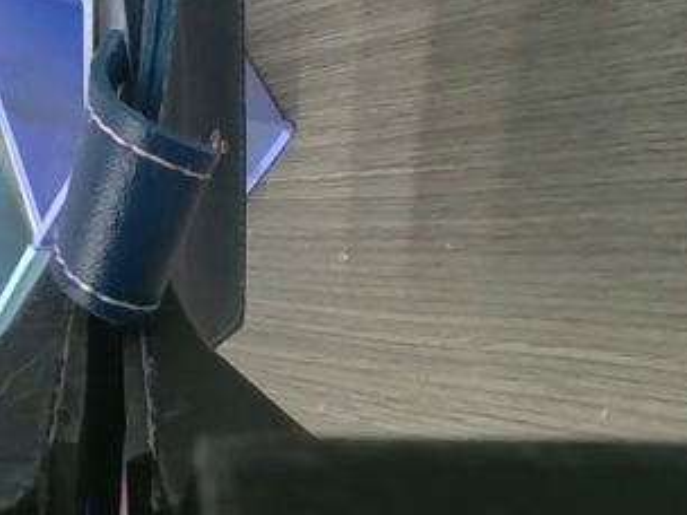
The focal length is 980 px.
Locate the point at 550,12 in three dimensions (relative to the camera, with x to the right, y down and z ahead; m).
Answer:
(0.056, -0.069, 0.284)

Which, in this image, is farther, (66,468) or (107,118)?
(107,118)

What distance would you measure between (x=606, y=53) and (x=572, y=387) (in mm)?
88

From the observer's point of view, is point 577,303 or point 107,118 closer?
point 107,118

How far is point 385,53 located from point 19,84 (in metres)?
0.166

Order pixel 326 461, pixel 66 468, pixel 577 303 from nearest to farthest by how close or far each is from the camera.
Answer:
1. pixel 326 461
2. pixel 66 468
3. pixel 577 303

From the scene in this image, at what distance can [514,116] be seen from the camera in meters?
0.293

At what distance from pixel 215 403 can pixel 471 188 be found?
0.721 ft

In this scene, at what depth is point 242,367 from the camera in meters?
0.381

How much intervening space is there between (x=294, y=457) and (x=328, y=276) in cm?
31.1

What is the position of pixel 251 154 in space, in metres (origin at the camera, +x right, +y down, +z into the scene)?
(-0.035, -0.039, 0.366)

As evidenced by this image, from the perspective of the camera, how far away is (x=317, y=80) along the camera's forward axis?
13.95 inches

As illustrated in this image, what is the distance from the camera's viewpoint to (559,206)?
0.923 feet

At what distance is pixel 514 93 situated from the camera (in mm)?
293

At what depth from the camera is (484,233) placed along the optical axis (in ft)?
0.982

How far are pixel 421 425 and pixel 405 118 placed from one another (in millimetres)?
96

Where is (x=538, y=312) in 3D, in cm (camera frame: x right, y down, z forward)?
(5.1, 1.4, 28.6)

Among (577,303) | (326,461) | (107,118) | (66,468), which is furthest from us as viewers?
(577,303)

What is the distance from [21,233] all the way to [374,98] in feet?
0.664

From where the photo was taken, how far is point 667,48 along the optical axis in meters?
0.260

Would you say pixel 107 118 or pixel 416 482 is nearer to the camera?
pixel 416 482

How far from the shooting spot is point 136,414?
8.8 centimetres

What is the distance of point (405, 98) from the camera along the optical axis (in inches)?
12.70
